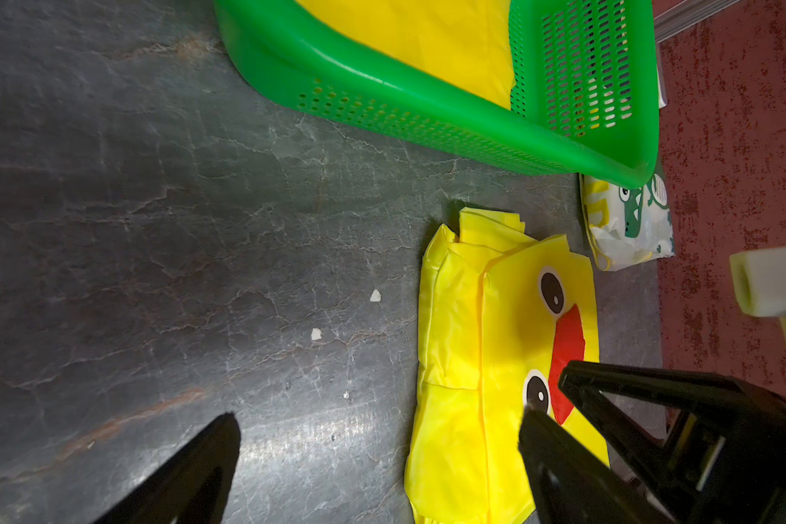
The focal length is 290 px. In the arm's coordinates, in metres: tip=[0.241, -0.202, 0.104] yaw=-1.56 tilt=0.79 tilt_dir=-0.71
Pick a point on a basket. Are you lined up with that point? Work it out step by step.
Basket: pixel (580, 122)
Going straight down, the gripper lands at: (291, 364)
Gap right in the image ~ 0.273 m
Gap up in the image ~ 0.200 m
Image right, in the arm's axes = (cos(yaw), sin(yaw)) = (cos(-1.56), sin(-1.56)) = (0.011, -1.000)
Image up, in the arm's axes = (-sin(yaw), cos(yaw)) = (1.000, 0.011)
Move = gap right * image right + gap up * image up = 0.273 * (0.011, -1.000) + 0.200 * (1.000, 0.011) = (0.203, -0.271) m
Goal = tip + move = (0.241, -0.202) + (0.203, -0.271) = (0.444, -0.473) m
Length of the move = sqrt(0.203**2 + (-0.271)**2) = 0.339 m
Lined up (within 0.02 m)? 0.339 >= 0.02, so no
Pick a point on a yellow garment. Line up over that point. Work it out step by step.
Yellow garment: pixel (449, 37)
Going straight down, the gripper lands at: (291, 364)
Gap right in the image ~ 0.107 m
Gap up in the image ~ 0.224 m
Image right, in the arm's axes = (cos(yaw), sin(yaw)) = (cos(-1.56), sin(-1.56)) = (0.011, -1.000)
Image up, in the arm's axes = (-sin(yaw), cos(yaw)) = (1.000, 0.011)
Move = gap right * image right + gap up * image up = 0.107 * (0.011, -1.000) + 0.224 * (1.000, 0.011) = (0.225, -0.105) m
Goal = tip + move = (0.241, -0.202) + (0.225, -0.105) = (0.466, -0.307) m
Length of the move = sqrt(0.225**2 + (-0.105)**2) = 0.248 m
Lined up before the move (within 0.02 m)? 0.248 >= 0.02, so no
